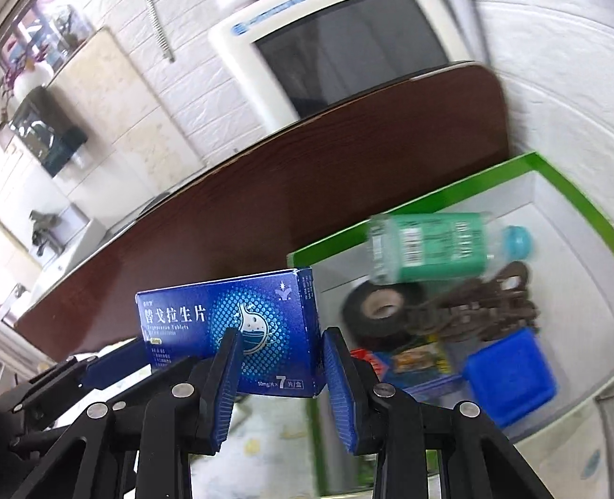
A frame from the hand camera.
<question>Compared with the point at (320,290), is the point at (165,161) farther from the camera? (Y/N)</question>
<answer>Y</answer>
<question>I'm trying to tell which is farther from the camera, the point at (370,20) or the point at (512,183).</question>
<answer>point at (512,183)</answer>
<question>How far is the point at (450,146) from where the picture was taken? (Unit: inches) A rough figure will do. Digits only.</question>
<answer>9</answer>
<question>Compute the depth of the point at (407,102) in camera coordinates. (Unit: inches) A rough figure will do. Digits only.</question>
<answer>8</answer>
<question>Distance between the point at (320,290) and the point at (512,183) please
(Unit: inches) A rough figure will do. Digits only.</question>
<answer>9</answer>
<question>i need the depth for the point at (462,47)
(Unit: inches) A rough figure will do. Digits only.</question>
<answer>8</answer>
